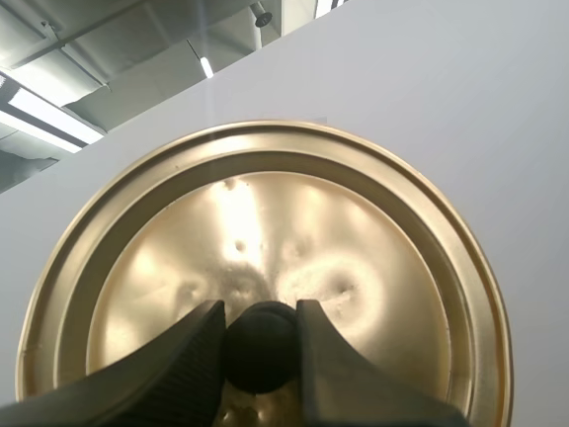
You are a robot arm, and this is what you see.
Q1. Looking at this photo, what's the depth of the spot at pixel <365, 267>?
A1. about 14.4 centimetres

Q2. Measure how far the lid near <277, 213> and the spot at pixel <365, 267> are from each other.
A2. about 4.0 centimetres

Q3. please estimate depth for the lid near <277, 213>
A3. about 15.0 centimetres

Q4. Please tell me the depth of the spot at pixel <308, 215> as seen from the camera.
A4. about 15.0 centimetres

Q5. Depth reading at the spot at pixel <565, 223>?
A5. about 31.5 centimetres

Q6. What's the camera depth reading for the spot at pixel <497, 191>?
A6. about 31.7 centimetres

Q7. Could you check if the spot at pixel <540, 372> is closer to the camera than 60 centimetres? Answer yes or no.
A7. yes

